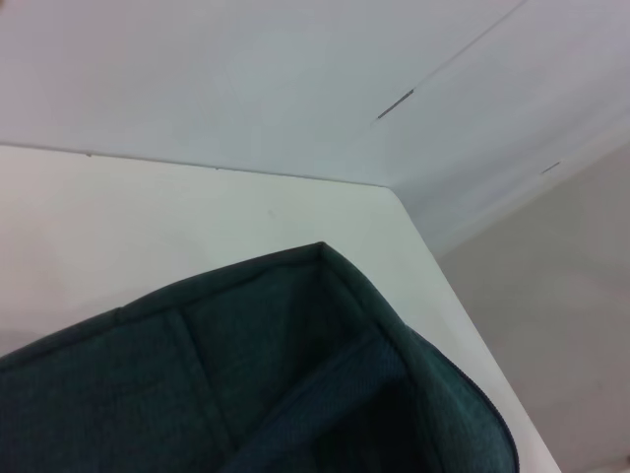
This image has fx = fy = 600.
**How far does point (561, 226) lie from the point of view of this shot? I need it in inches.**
Approximately 62.0 inches

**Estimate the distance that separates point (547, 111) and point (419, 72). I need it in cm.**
Approximately 38.8 centimeters

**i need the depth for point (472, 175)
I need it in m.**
Approximately 0.989 meters

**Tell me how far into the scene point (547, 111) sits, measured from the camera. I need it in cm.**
Approximately 84.9 centimeters

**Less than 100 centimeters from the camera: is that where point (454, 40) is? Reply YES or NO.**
YES

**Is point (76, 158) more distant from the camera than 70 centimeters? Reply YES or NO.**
NO

